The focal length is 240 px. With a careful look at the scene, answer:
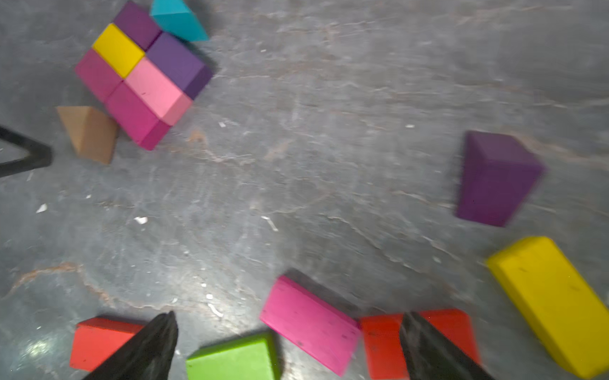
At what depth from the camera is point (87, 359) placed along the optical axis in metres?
0.167

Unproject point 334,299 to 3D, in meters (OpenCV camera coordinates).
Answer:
(0.020, 0.071, 0.166)

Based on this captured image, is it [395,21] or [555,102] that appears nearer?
[555,102]

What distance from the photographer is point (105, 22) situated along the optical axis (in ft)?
0.804

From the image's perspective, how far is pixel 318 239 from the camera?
0.174m

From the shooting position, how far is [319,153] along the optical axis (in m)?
0.185

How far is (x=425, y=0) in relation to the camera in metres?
0.195

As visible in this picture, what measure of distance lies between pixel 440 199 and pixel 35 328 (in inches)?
13.69

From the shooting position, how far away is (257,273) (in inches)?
6.91

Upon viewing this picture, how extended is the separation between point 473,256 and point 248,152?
0.563 ft

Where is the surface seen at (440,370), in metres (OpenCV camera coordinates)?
(0.042, 0.052, 0.077)

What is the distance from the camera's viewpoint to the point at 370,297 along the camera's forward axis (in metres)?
0.163

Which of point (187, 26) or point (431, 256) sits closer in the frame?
point (431, 256)

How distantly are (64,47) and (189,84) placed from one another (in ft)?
0.621

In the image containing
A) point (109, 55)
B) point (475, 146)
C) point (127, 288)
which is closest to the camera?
point (475, 146)

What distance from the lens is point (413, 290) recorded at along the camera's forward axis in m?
0.160

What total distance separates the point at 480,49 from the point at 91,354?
0.357 meters

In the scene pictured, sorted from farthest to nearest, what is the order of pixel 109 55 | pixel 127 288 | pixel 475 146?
1. pixel 109 55
2. pixel 127 288
3. pixel 475 146

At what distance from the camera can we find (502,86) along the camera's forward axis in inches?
6.91

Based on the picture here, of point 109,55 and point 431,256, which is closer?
point 431,256

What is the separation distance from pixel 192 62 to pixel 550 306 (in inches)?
11.35

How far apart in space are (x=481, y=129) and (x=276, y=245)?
16.3 centimetres

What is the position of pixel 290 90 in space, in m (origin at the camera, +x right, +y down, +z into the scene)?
(-0.013, -0.078, 0.198)
